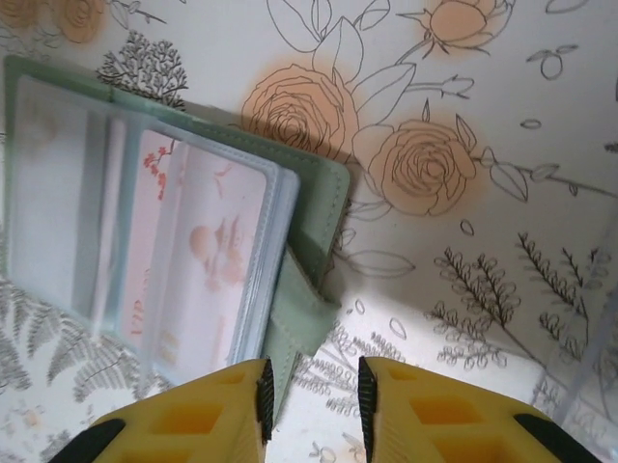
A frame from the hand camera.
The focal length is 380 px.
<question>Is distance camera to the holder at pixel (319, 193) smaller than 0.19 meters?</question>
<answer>yes</answer>
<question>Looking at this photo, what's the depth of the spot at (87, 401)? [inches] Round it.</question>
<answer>7 inches from the camera.</answer>
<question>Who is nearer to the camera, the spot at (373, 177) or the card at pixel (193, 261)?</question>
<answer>The spot at (373, 177) is nearer the lens.</answer>
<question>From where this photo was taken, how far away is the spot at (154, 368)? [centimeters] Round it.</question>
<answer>Depth: 16 centimeters.</answer>
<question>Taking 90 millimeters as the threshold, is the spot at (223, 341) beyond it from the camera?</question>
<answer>yes</answer>
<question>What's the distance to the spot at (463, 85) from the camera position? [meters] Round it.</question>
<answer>It's 0.10 meters away.</answer>
